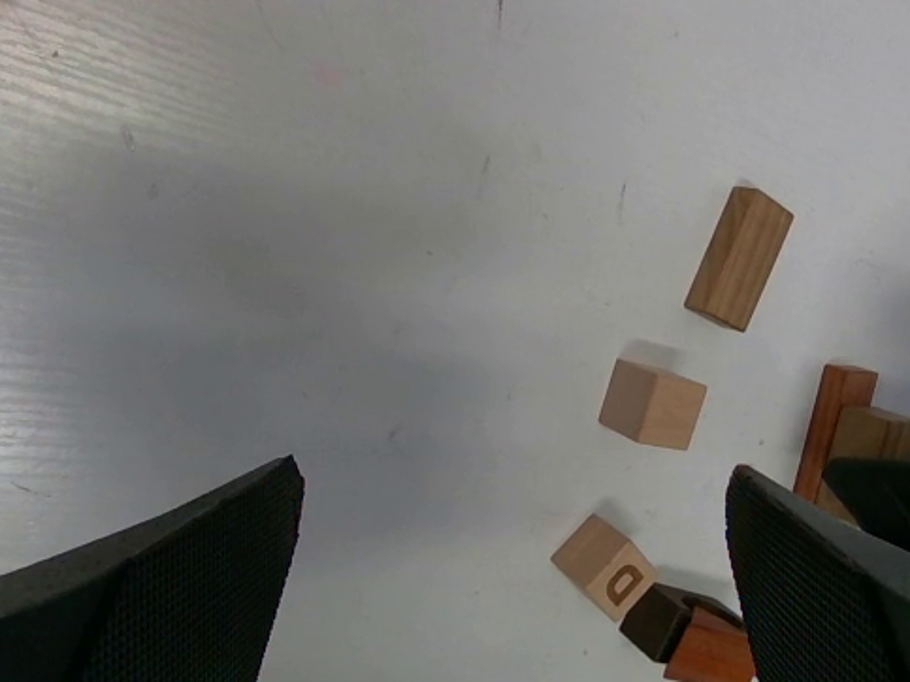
Would a straight-line move of 0.078 meters from the gripper's fingertips be too short to reach the plain tan cube located at x=650, y=404?
A: No B: Yes
Answer:
B
Can you tell if your hand is to the right of the small tan cube located at x=601, y=560?
A: No B: Yes
Answer:
A
Relative to the photo, should the plain tan cube located at x=650, y=404 be pushed down or up so it arrives at the small tan cube located at x=601, y=560?
A: down B: up
Answer:
A
